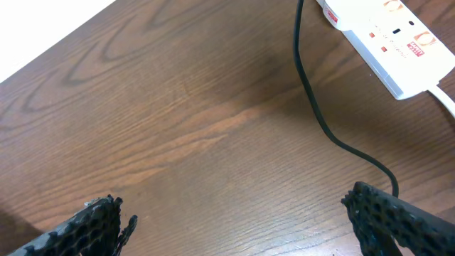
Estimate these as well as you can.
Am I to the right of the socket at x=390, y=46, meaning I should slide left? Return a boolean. False
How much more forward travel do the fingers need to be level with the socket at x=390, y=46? 20 centimetres
